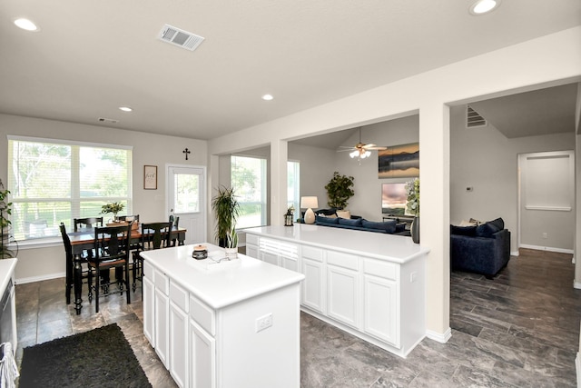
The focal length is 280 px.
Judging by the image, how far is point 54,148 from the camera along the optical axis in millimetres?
4754

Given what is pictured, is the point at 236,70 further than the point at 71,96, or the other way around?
the point at 71,96

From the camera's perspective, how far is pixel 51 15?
1915mm

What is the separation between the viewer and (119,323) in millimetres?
3008

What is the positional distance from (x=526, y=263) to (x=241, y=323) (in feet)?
20.5

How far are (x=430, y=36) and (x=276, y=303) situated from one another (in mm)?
2290

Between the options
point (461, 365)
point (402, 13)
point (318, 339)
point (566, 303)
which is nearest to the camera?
point (402, 13)

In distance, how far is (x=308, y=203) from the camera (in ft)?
21.0

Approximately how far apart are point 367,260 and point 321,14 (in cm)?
201

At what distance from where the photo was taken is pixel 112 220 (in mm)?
4680

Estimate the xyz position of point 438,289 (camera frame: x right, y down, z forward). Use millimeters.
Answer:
(1418, 916, 2689)

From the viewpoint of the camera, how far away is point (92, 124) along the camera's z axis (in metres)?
5.07

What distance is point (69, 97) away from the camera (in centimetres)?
360

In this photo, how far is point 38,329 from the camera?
9.52 feet

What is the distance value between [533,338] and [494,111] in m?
3.45

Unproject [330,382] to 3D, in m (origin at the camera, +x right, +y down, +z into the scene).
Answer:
(0.30, 1.41, 2.10)

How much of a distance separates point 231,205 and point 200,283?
182 inches

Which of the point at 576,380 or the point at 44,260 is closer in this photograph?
the point at 576,380

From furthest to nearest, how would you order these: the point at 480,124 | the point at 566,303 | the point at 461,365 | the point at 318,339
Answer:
the point at 480,124 > the point at 566,303 > the point at 318,339 > the point at 461,365

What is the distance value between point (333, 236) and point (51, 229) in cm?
480

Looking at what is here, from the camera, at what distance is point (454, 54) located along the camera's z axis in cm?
247

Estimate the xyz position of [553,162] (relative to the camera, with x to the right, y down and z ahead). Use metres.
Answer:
(6.20, -0.75, 6.60)

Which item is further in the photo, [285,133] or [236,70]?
[285,133]
